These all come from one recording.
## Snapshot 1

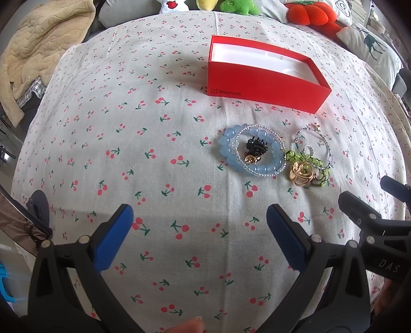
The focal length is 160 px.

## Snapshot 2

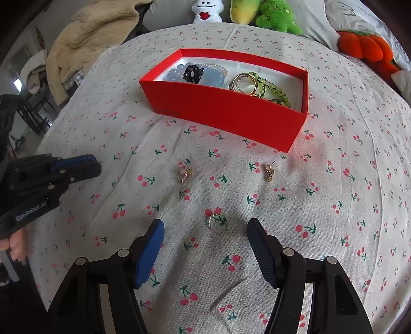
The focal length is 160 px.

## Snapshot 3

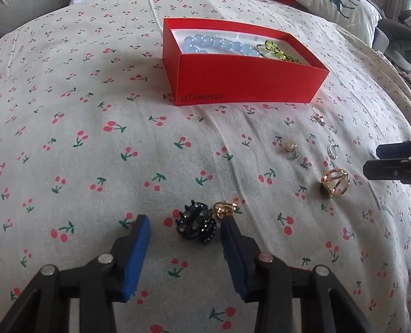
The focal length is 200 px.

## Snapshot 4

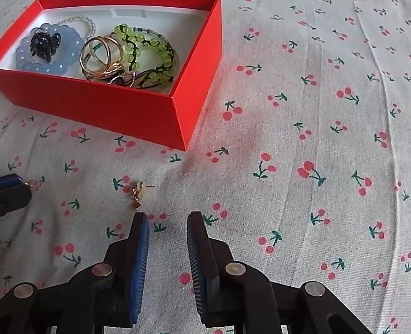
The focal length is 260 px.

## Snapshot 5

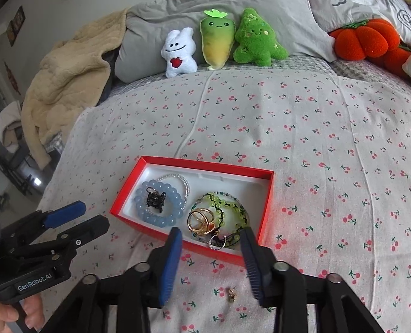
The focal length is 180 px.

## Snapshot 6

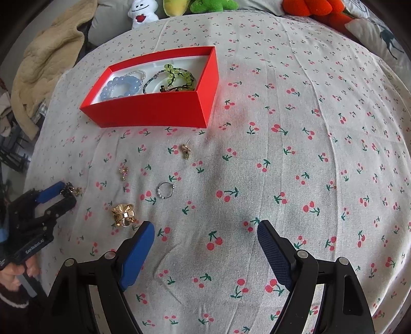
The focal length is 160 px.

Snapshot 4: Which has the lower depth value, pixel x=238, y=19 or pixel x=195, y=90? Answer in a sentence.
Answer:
Pixel x=195, y=90 is closest.
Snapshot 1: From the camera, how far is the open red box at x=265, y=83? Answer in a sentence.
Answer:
The camera is 16.9 centimeters from the open red box at x=265, y=83.
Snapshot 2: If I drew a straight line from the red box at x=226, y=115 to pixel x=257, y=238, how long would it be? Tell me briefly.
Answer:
Best guess: 11.2 centimeters.
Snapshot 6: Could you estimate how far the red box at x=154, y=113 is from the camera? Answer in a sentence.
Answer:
I'd say 15.3 centimeters.
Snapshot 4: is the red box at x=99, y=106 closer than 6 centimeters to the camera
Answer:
nope
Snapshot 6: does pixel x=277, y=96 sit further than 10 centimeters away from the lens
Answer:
yep
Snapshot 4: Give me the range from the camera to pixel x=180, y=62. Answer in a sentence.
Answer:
The depth is 14.6 centimeters.
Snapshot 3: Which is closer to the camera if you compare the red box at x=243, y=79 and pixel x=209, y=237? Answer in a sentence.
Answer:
I'd say pixel x=209, y=237.
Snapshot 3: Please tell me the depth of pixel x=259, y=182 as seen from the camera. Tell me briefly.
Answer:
Estimated at 14.6 centimeters.
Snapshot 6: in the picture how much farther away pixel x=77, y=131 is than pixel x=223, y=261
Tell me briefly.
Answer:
Around 9.0 centimeters deeper.
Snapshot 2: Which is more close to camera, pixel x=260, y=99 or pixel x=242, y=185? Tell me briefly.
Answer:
Pixel x=260, y=99, I think.
